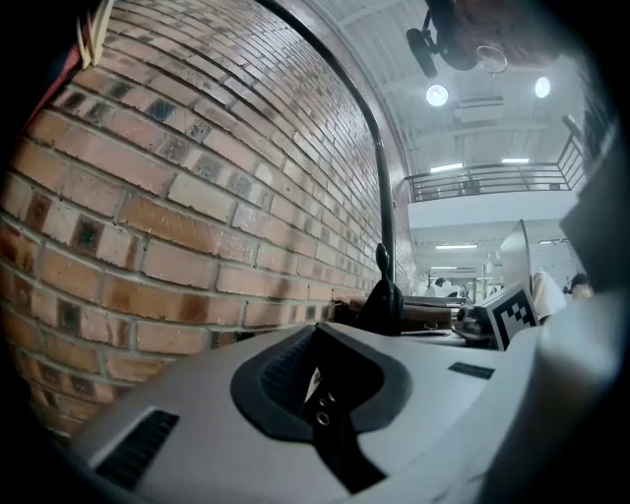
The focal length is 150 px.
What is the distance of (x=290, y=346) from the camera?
80 mm

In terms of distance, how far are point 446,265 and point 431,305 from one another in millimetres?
5006

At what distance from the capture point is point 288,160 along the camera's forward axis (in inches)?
14.54

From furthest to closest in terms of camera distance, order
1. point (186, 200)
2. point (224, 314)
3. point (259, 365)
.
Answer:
point (224, 314) → point (186, 200) → point (259, 365)

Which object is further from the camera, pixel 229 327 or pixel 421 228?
pixel 421 228

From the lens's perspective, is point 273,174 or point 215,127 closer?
point 215,127

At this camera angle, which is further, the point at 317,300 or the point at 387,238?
the point at 317,300

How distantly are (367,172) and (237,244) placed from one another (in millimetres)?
940

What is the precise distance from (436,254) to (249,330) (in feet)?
17.465

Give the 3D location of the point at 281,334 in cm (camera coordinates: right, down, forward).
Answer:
(-2.4, 5.8, 9.4)

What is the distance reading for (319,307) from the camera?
0.454 m

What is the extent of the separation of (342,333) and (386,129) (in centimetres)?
321.1

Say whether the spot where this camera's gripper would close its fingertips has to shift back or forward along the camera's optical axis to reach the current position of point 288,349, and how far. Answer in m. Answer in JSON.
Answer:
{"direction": "back", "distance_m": 0.034}

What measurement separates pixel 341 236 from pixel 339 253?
0.067 m

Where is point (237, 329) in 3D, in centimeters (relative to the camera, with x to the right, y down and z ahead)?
(-15.3, 15.4, 25.5)

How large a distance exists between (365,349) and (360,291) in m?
0.690

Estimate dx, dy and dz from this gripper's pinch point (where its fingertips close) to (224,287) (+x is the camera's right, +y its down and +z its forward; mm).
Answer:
(-173, 14, 134)

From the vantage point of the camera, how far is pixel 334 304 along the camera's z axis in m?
0.521

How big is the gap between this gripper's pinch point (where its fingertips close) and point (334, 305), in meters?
0.440

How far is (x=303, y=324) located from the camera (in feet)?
1.300

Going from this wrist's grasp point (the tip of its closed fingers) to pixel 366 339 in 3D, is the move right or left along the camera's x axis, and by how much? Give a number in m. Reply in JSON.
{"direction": "right", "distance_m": 0.024}

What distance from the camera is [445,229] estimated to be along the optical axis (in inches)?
115.37

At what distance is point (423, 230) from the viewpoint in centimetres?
316.2

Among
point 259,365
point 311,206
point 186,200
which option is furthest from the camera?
point 311,206

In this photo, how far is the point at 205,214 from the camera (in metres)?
0.220

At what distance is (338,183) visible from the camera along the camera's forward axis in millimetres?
569

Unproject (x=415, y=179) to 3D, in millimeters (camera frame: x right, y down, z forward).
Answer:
(2824, -2019, 3490)
